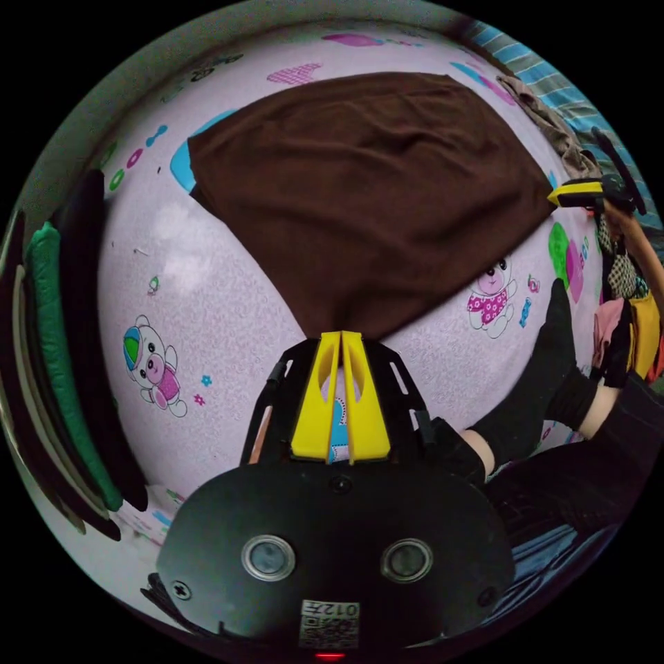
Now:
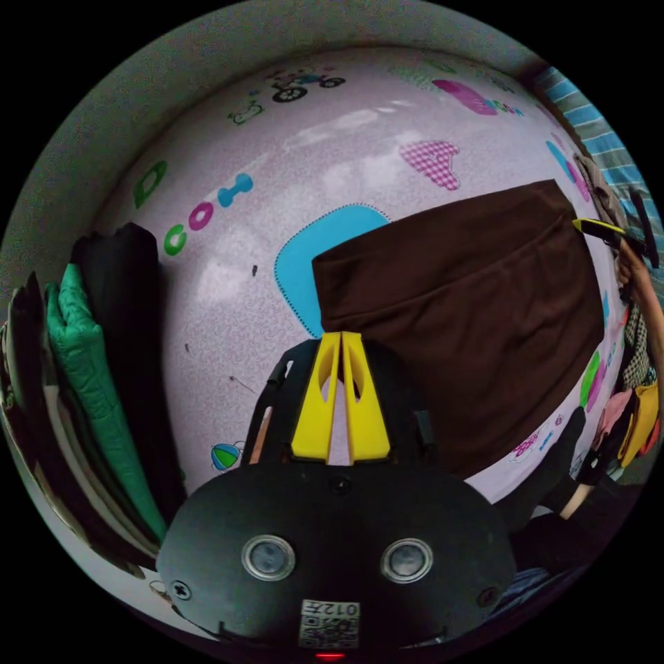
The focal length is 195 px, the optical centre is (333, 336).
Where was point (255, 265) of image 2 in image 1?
[160, 167]
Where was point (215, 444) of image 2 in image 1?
[124, 334]
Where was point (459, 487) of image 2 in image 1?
on the gripper
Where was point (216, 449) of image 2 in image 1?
[125, 342]
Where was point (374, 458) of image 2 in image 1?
on the gripper
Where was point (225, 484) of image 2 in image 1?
on the gripper
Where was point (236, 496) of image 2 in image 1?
on the gripper
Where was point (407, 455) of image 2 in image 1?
on the gripper
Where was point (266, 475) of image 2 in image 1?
on the gripper
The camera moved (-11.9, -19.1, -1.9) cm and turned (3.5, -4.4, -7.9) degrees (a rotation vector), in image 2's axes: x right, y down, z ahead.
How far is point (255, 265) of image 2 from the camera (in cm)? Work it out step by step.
Match in image 1: (160, 167)
Lens distortion: too large to triangulate
Depth by eye ≈ 19.4 cm
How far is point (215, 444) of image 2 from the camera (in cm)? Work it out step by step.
Match in image 1: (124, 334)
Lens distortion: too large to triangulate
Depth by eye ≈ 23.0 cm
